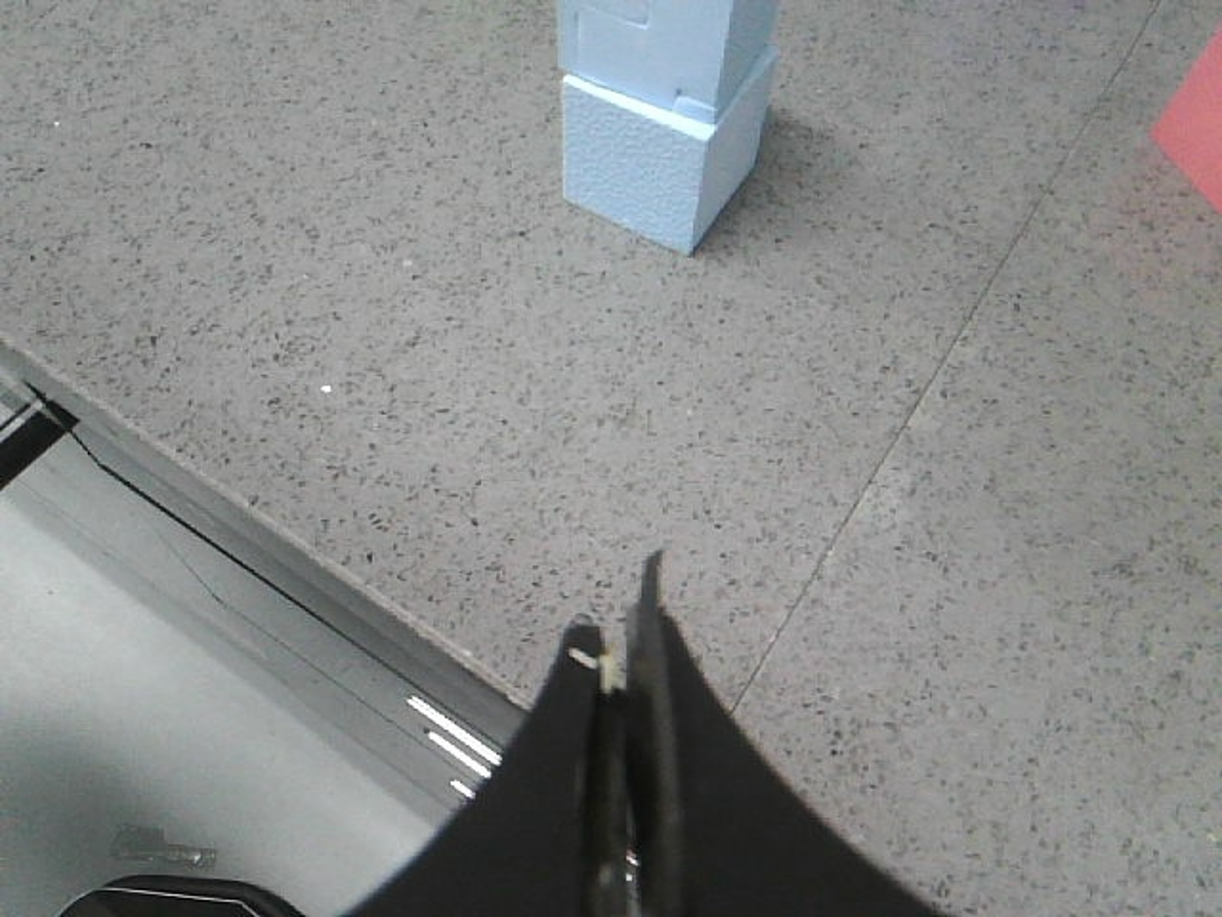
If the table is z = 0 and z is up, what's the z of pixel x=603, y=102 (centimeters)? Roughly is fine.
6 cm
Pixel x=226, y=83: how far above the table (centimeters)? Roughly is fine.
0 cm
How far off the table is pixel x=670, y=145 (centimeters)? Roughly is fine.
5 cm
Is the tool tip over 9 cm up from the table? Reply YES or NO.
YES
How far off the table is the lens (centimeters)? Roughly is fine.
29 cm
